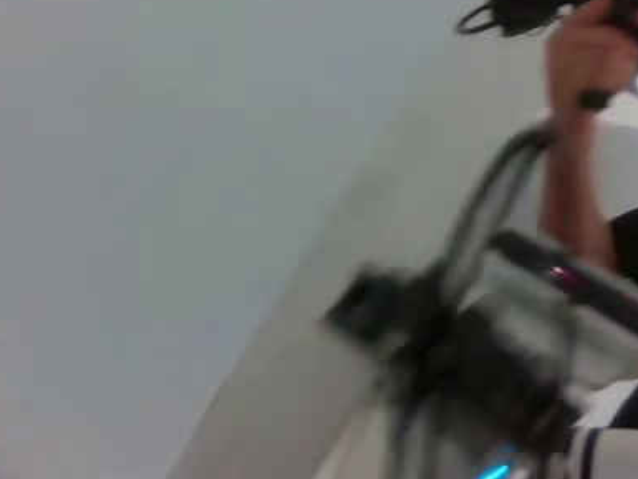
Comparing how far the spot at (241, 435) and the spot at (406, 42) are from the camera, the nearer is the spot at (406, 42).
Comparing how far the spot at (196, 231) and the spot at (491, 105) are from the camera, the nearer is the spot at (196, 231).
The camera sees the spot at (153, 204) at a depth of 71 cm.
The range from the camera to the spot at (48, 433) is 72 cm.
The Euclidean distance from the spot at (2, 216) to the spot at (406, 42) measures 31 cm.
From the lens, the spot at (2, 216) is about 70 cm away.
